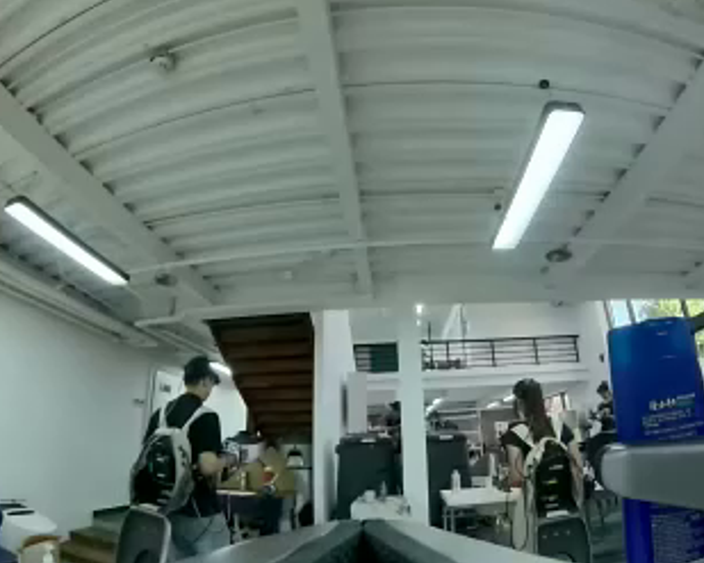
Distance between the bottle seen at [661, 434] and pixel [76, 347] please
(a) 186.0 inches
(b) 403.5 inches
(a)

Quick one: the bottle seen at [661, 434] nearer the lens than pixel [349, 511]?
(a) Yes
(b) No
(a)

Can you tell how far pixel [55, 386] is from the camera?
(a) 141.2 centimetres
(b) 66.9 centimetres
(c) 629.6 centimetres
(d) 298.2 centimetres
(d)

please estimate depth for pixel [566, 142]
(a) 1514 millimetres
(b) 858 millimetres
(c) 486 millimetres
(a)

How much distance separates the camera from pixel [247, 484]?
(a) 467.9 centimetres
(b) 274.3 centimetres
(b)

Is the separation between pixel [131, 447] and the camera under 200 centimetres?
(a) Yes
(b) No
(b)

